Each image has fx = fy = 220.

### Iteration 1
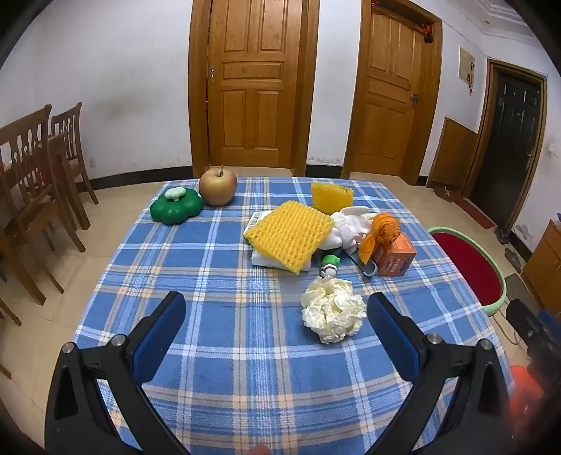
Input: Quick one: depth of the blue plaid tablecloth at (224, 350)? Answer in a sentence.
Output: Measured from the camera, the blue plaid tablecloth at (224, 350) is 6.8 inches away.

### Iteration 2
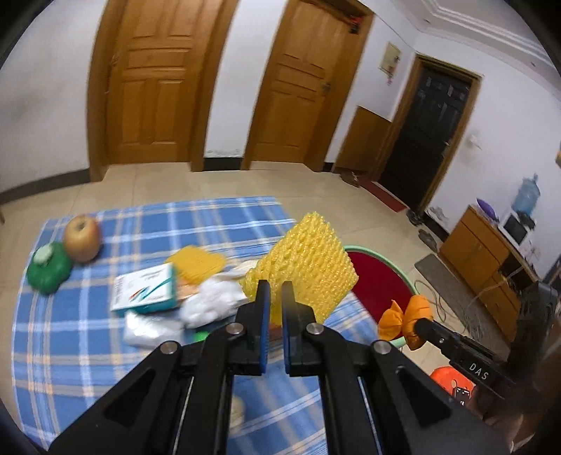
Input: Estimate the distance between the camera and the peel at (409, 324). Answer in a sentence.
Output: In this image, the depth of the peel at (409, 324) is roughly 7.1 inches.
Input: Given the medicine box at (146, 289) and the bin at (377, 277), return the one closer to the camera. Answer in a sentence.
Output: Out of the medicine box at (146, 289) and the bin at (377, 277), closest to the camera is the medicine box.
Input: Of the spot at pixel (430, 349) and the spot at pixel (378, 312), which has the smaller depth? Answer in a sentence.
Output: Of the spot at pixel (378, 312) and the spot at pixel (430, 349), the one nearer the lens is the spot at pixel (378, 312).
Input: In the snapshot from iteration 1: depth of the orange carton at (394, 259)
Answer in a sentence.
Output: The orange carton at (394, 259) is at a depth of 9.4 inches.
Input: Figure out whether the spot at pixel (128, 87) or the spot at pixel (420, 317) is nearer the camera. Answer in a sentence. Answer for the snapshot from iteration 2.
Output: Looking at the spot at pixel (420, 317) and the spot at pixel (128, 87), what sits nearer the lens is the spot at pixel (420, 317).
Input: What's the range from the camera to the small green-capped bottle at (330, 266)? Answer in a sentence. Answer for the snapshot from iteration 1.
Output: The small green-capped bottle at (330, 266) has a depth from the camera of 9.7 inches.
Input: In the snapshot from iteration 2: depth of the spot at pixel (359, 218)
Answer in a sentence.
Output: The spot at pixel (359, 218) lies at roughly 70.1 inches from the camera.
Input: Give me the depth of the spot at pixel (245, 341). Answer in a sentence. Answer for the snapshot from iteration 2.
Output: The distance between the camera and the spot at pixel (245, 341) comes out to 2.9 inches.
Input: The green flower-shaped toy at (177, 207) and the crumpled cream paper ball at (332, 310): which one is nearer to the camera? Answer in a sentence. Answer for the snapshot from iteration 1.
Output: Between the green flower-shaped toy at (177, 207) and the crumpled cream paper ball at (332, 310), the lens is nearest to the crumpled cream paper ball.
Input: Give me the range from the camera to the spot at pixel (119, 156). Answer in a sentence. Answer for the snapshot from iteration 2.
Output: From where the picture was taken, the spot at pixel (119, 156) is about 56.1 inches away.
